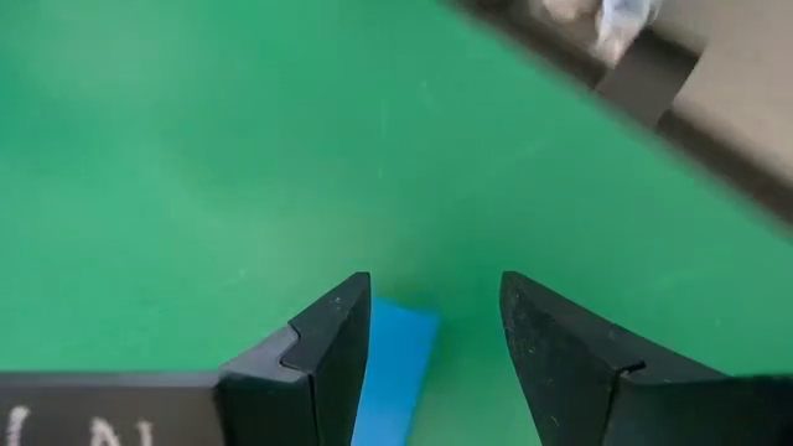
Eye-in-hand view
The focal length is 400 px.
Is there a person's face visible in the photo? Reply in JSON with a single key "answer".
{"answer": "no"}

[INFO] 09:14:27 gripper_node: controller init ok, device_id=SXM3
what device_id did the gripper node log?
The logged device_id is SXM3.

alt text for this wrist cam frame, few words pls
Black gripper jaws over a green surface

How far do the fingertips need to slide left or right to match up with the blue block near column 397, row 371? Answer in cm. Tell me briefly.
Looks like 1.1 cm left.

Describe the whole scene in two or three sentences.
Two black gripper jaws reach in from the bottom of the frame over a plain green surface. A flat-looking blue object sits between them, partly hidden by the left jaw. At the top right, past a dark edge, there's a blurry greyish area with something pale on it.

